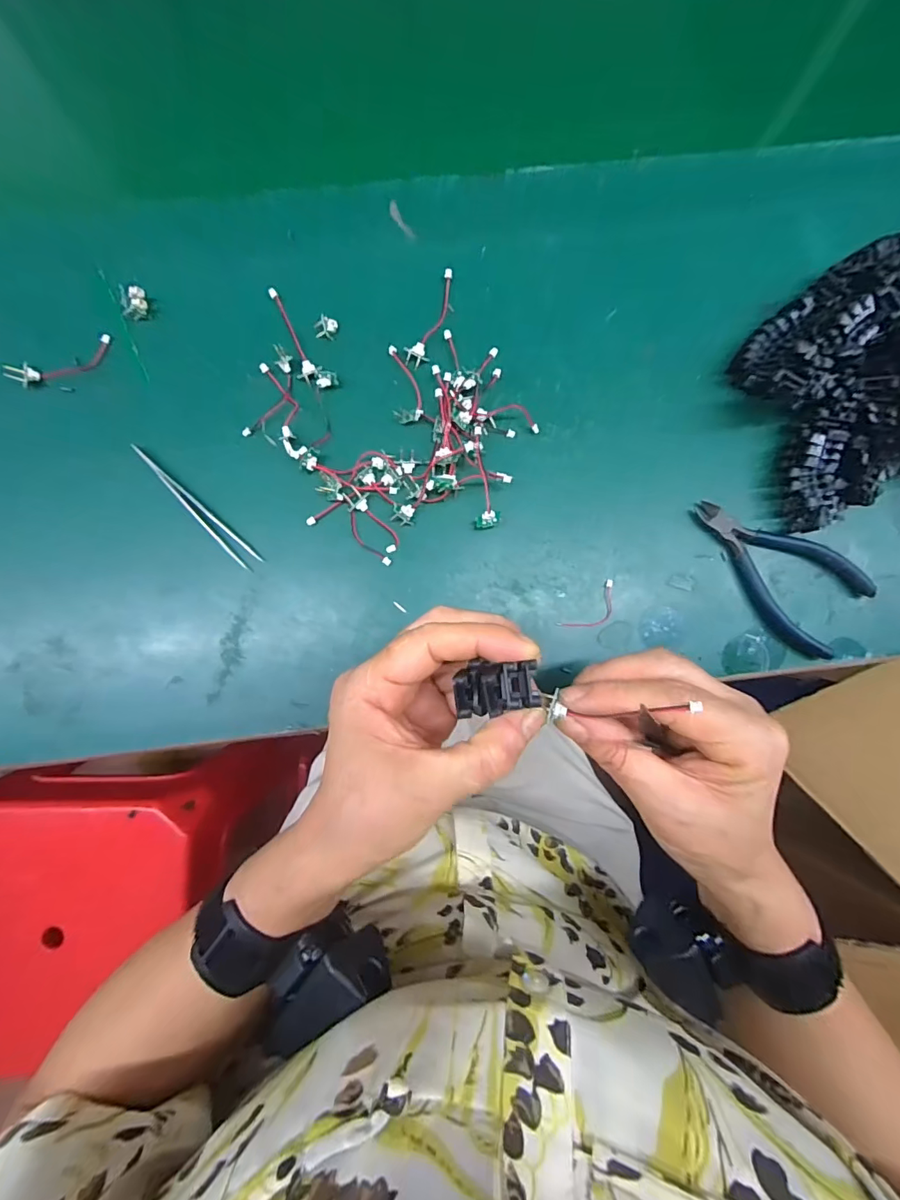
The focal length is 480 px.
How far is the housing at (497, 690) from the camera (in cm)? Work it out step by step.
Edges: (452, 690), (539, 690)
True span across the view ≈ 3.7 cm
Span in pixels = 539 - 452 = 87 px
Distance = focal length · true span / span in pixels = 480 · 3.7 / 87 = 20.4 cm
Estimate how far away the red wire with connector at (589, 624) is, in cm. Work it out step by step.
Edges: (564, 629), (613, 581)
True span across the view ≈ 4.2 cm
Span in pixels = √((613 - 564)² + (629 - 581)²) = 69 px
Distance = focal length · true span / span in pixels = 480 · 4.2 / 69 = 29.2 cm
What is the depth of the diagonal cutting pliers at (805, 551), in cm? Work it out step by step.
Edges: (707, 501), (859, 598)
True span across the view ≈ 11.3 cm
Span in pixels = √((859 - 707)² + (598 - 501)²) = 180 px
Distance = focal length · true span / span in pixels = 480 · 11.3 / 180 = 30.1 cm
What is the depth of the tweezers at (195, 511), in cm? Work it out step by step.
Edges: (131, 444), (262, 562)
True span across the view ≈ 10.8 cm
Span in pixels = √((262 - 131)² + (562 - 444)²) = 176 px
Distance = focal length · true span / span in pixels = 480 · 10.8 / 176 = 29.5 cm
